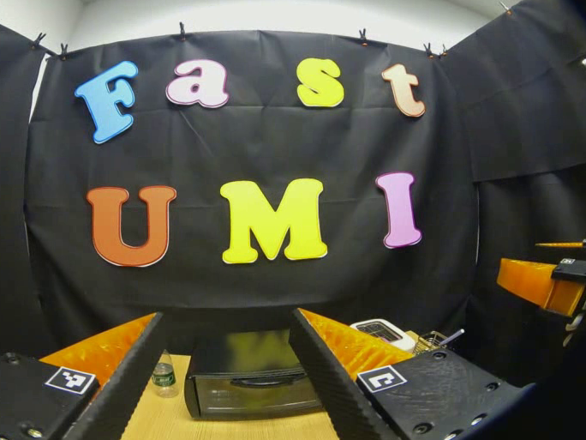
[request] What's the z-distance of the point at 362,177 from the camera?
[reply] approximately 92.3 cm
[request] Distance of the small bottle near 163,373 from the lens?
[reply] approximately 47.4 cm
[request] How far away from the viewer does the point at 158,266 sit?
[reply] approximately 76.0 cm
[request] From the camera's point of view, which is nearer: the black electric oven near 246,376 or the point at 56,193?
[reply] the black electric oven near 246,376
